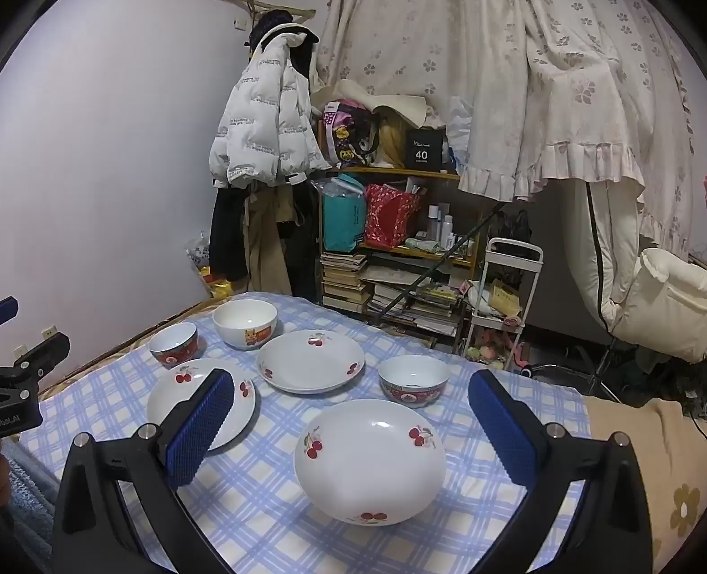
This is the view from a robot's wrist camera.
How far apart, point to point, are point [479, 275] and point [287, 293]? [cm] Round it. 87 centimetres
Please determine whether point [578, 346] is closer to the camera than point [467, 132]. No
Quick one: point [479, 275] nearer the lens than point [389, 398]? No
